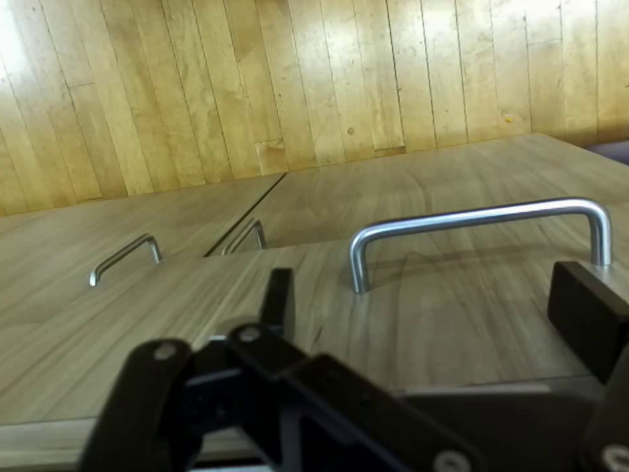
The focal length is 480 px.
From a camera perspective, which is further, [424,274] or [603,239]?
[424,274]

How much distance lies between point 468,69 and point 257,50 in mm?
389

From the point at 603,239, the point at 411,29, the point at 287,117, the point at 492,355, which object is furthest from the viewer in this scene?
the point at 287,117

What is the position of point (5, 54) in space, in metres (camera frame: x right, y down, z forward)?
(-0.608, -0.357, 0.963)

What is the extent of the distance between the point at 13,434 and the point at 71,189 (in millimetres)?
977

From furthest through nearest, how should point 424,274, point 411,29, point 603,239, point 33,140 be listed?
point 33,140 > point 411,29 > point 424,274 > point 603,239

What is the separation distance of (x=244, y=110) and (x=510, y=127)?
19.96 inches

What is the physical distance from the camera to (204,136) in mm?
964

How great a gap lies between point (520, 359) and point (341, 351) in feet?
0.196

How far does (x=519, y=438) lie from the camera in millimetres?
81

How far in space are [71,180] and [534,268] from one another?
40.74 inches

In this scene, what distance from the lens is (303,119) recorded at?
36.37 inches

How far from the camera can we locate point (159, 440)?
0.085m

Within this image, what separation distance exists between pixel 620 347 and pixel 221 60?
0.907 metres

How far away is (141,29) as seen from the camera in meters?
0.915

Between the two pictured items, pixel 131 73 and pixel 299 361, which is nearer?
pixel 299 361

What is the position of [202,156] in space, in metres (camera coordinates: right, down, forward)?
(-0.226, -0.161, 0.977)

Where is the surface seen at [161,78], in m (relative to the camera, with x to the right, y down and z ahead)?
(-0.297, -0.306, 0.940)

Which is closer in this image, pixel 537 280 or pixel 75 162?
pixel 537 280

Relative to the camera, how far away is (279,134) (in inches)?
37.01

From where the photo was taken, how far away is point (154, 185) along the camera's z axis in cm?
101.3

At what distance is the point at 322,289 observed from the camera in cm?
22.6

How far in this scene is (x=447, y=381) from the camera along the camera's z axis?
14.5cm
